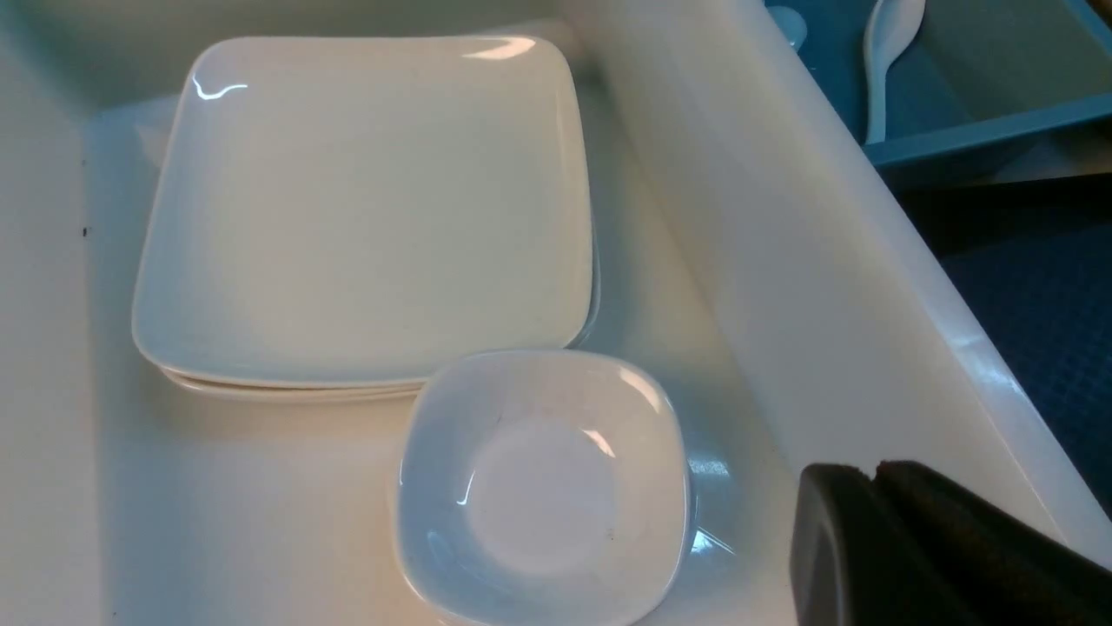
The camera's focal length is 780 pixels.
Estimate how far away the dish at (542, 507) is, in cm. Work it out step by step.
True size ≈ 12.7 cm
Opposite edges: (397, 488), (688, 488)
Apparent size = 688 - 397 = 291 px
Distance = focal length * true size / apparent size = 780 * 12.7 / 291 = 34.0 cm
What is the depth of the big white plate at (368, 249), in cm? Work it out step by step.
True size ≈ 24.4 cm
Opposite edges: (152, 214), (590, 210)
Apparent size = sqrt((590 - 152)^2 + (214 - 210)^2) = 438 px
Distance = focal length * true size / apparent size = 780 * 24.4 / 438 = 43.5 cm
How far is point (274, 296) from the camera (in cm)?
42.9
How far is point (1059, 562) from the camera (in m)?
0.089
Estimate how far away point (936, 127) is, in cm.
51.2
